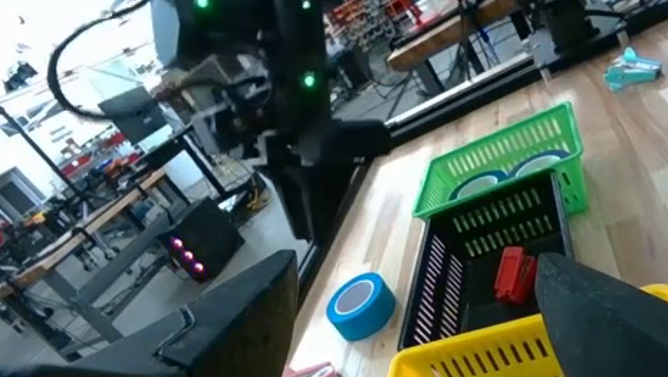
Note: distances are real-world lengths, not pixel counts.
d(the point at (13,5), the point at (647,215)) - 15.7 ft
the point at (128,48) depth - 13.6 ft
the point at (400,366) observed depth - 0.9 ft
3D distance between the point at (82,5) and the point at (400,366) - 15.6 ft
